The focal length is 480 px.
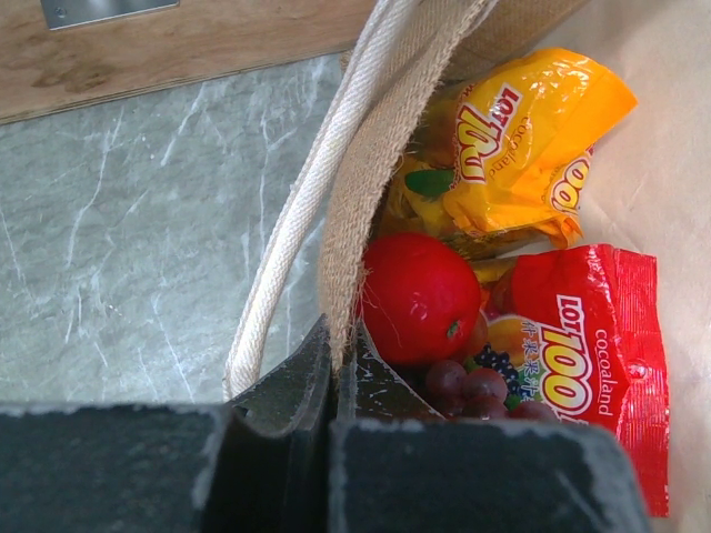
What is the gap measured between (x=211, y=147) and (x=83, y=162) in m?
0.10

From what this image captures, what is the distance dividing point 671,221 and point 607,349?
0.08m

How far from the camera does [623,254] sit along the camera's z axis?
242 mm

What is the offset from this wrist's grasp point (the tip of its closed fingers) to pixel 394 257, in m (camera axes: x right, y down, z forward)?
(0.025, -0.024, 0.114)

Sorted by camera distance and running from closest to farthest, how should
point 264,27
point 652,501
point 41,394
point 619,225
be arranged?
point 652,501
point 619,225
point 41,394
point 264,27

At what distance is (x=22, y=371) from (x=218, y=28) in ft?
0.99

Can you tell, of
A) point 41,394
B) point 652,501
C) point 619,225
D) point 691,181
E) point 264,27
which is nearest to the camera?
point 652,501

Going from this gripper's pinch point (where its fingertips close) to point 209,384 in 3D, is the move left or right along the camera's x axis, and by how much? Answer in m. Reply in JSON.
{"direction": "left", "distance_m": 0.105}

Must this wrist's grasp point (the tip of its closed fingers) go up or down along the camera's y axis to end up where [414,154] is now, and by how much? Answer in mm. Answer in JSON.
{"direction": "up", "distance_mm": 89}

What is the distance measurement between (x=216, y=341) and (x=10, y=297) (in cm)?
15.2

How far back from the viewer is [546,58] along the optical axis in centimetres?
26.3

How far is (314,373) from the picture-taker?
0.10 meters

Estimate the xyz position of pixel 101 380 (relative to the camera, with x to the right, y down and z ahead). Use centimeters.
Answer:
(-18.5, 8.3, 35.1)

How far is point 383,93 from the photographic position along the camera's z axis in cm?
12.7

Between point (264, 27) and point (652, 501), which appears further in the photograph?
point (264, 27)

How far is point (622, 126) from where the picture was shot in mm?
280

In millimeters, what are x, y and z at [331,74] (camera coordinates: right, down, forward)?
(-20, -161, 403)

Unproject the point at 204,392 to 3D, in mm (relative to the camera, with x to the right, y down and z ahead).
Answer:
(-111, 93, 356)

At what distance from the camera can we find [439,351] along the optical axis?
0.27 metres

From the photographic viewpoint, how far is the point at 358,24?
1.323 ft

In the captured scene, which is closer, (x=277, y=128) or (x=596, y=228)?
(x=596, y=228)

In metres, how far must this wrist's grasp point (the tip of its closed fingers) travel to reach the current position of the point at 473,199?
0.14

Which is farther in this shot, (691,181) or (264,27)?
(264,27)

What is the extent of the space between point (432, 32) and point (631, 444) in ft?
0.71

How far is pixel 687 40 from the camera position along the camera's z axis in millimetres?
241

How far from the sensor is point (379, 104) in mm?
125

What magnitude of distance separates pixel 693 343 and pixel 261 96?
0.34 metres
